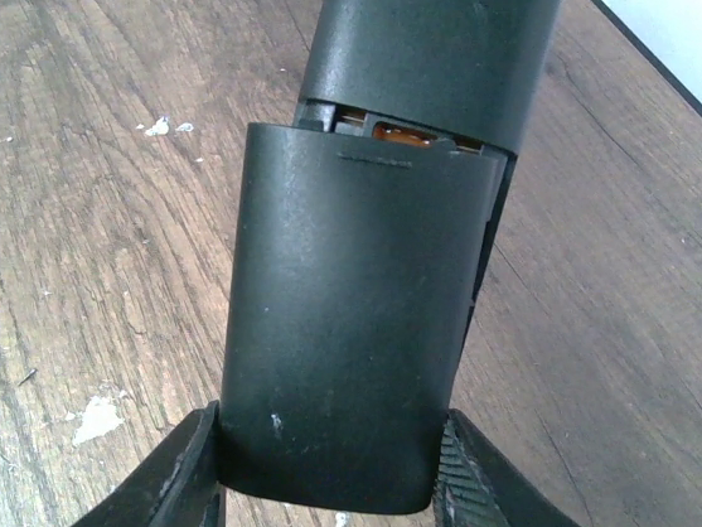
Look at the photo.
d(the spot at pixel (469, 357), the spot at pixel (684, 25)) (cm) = 35
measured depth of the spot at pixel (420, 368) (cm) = 8
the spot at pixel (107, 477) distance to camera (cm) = 20
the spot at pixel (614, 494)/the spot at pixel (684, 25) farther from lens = spot at pixel (684, 25)
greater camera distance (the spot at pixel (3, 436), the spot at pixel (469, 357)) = spot at pixel (469, 357)
